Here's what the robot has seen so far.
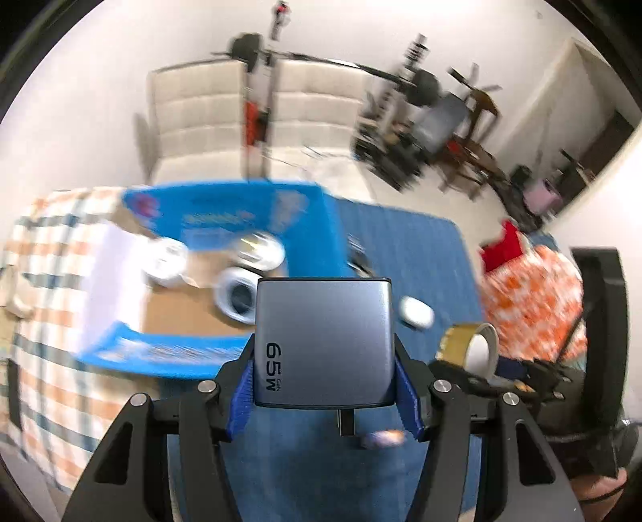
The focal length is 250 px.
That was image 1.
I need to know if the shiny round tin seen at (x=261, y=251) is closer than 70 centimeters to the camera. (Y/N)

Y

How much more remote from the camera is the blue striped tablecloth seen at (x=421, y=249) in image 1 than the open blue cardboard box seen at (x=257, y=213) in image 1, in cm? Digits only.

13.2

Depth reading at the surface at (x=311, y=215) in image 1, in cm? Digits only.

35.9

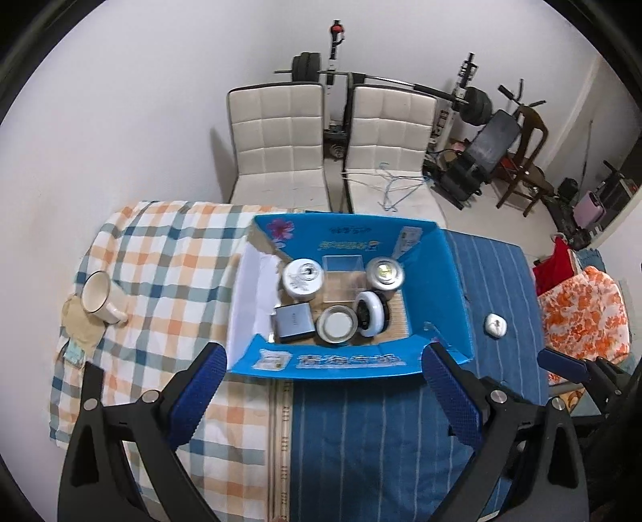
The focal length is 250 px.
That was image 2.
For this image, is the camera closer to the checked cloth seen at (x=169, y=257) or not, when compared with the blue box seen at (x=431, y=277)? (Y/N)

N

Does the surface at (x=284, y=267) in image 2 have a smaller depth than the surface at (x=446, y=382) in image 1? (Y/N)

N

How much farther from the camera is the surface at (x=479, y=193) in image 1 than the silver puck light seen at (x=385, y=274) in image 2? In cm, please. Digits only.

163.1

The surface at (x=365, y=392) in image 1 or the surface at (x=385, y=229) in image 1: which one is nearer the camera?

surface at (x=365, y=392) in image 1

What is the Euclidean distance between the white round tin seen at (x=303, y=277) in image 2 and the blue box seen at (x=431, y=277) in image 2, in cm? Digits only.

22.1

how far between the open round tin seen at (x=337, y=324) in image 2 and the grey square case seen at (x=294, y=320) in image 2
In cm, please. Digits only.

7.0

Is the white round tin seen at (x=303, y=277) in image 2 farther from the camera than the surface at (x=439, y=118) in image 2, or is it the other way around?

surface at (x=439, y=118) in image 2

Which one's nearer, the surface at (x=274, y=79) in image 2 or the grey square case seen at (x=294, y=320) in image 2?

grey square case seen at (x=294, y=320) in image 2

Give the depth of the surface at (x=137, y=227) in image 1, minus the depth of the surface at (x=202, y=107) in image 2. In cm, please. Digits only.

-48.5

